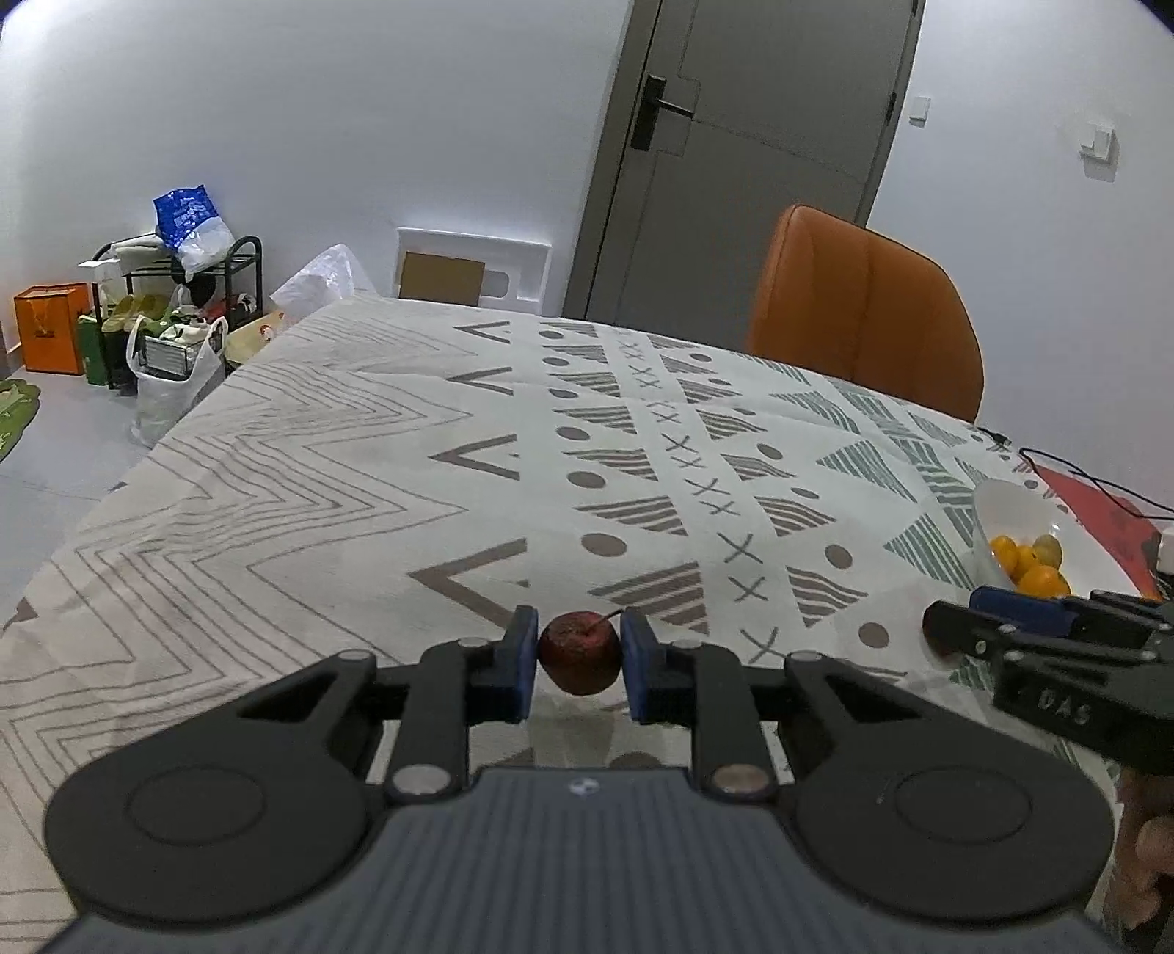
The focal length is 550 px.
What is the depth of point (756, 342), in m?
0.630
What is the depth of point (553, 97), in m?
1.238
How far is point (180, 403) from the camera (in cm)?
119.8
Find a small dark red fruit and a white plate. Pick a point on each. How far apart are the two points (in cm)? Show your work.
Small dark red fruit: pixel (580, 657), depth ≈ 12.5 cm
White plate: pixel (1004, 508), depth ≈ 29.8 cm
Offset across the image ≈ 29.7 cm
Depth offset = 29.8 - 12.5 = 17.3 cm
Distance = sqrt(offset across the image^2 + depth offset^2) = sqrt(29.7^2 + 17.3^2) = 34.4 cm
